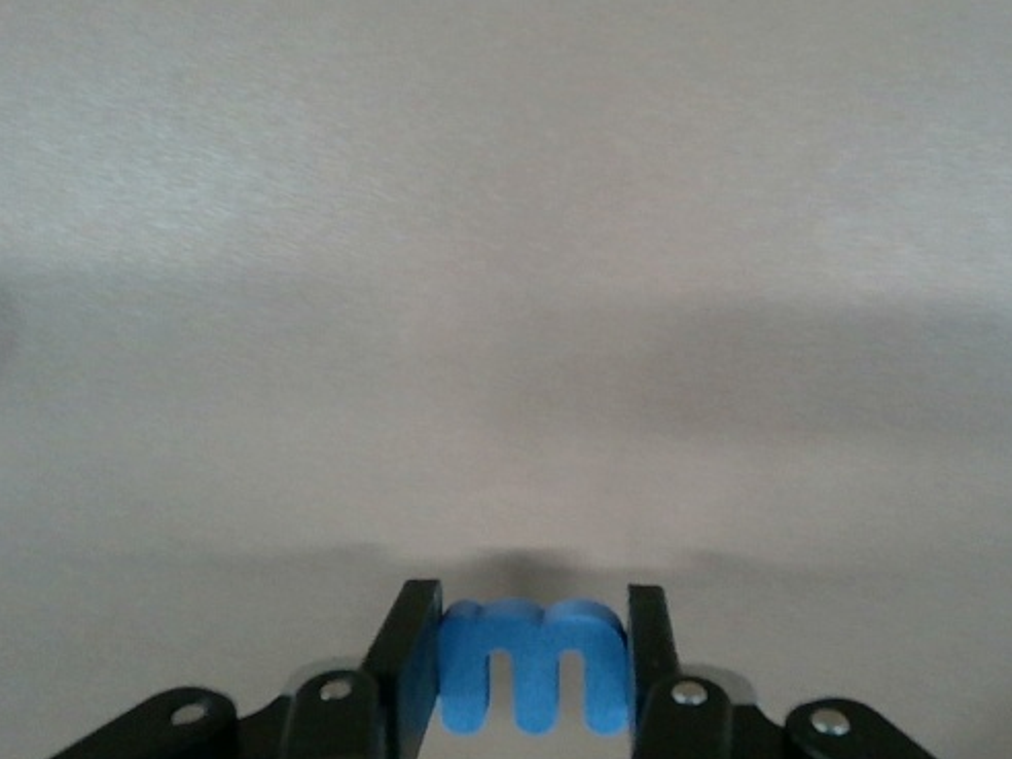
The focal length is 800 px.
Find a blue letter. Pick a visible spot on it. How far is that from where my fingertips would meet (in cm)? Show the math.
Where the fingertips would meet: pixel (532, 651), depth: about 16.4 cm
Blue letter: pixel (537, 665), depth: about 14.9 cm
Ahead = object depth - fingertip depth = 14.9 - 16.4 = -1.5 cm
Right of the fingertips: about 0.2 cm
Down from the fingertips: about -0.3 cm
Distance = sqrt(ahead^2 + right^2 + down^2) = sqrt((-1.5)^2 + 0.2^2 + (-0.3)^2) = 1.5 cm
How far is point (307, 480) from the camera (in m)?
0.18
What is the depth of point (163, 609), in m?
0.18
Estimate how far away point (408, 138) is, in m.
0.17
